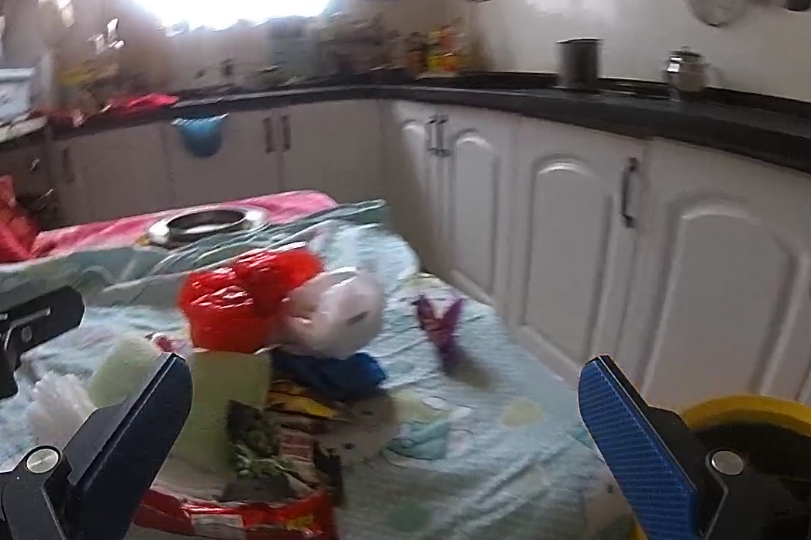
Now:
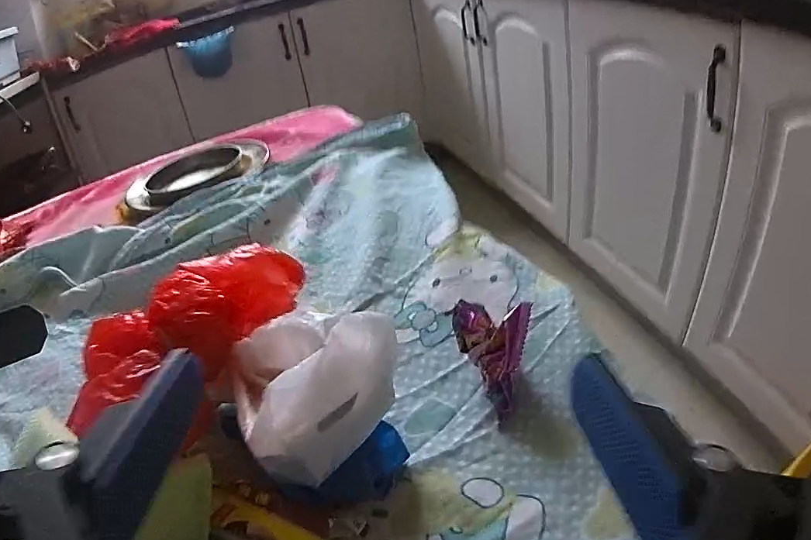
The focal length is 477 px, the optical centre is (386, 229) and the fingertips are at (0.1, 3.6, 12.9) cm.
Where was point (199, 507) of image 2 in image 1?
[260, 379]
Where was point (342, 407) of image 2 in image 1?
[361, 314]
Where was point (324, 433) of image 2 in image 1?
[350, 327]
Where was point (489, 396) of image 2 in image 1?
[438, 356]
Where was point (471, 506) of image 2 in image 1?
[427, 409]
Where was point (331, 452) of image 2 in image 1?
[352, 342]
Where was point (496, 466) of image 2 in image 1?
[442, 391]
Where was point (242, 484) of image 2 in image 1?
[281, 383]
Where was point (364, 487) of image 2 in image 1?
[363, 381]
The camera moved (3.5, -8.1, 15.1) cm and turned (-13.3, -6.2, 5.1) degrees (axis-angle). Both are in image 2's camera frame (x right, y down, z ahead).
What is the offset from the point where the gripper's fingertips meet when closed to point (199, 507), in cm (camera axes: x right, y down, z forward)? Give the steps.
In image 1: (260, 379)
Lens distortion: too large to triangulate
Estimated depth ≈ 16.0 cm
Right of the camera ≈ -7.6 cm
Down from the camera ≈ 11.4 cm
From the fingertips = (right, down, depth) - fingertips = (-7.6, 11.4, 16.0) - (0.1, 3.6, 12.9) = (-7.7, 7.8, 3.1) cm
If I closed now, would that point be between the fingertips? no
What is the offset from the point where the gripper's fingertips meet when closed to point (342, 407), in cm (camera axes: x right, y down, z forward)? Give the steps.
In image 1: (361, 314)
Lens distortion: small
Corrected for the turn = (361, 314) rotated by (13.3, 6.2, -5.1) degrees = (415, 202)
Parallax in y = 202 - 407 = -205 px
Pixels from centre = 202 - 229 = -27 px
Depth = (focal length × move down - pixels from centre × move ahead) / parallax = (477 × (-8.1) - (-27) × 15.1) / (-205) = (-3863.7 - (-407.7)) / (-205) = -3456 / (-205) = 16.9 cm
Right of the camera ≈ -1.6 cm
Down from the camera ≈ 6.6 cm
From the fingertips = (right, down, depth) - fingertips = (-1.6, 6.6, 16.9) - (0.1, 3.6, 12.9) = (-1.7, 3.0, 4.0) cm
If I closed now, would that point be between the fingertips? no
